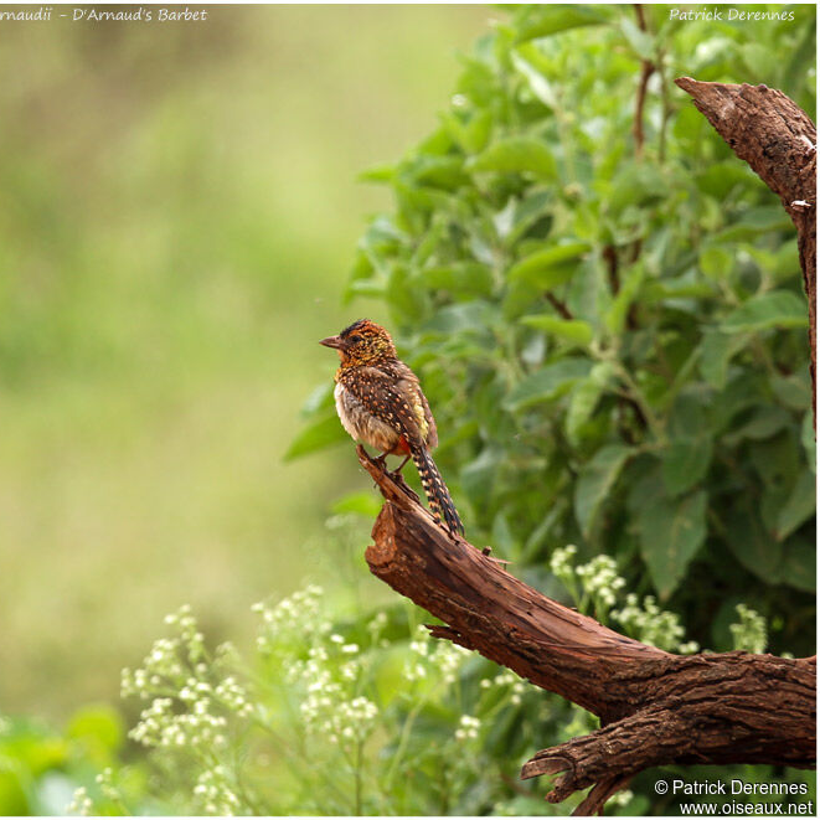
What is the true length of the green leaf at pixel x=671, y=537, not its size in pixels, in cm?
7.8

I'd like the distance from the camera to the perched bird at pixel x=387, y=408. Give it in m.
1.046

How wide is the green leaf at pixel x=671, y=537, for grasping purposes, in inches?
2.0

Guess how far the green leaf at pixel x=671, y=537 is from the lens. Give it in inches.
51.9

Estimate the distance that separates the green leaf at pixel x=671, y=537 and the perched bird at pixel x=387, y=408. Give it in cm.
37.6

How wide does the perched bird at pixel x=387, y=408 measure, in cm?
5.1

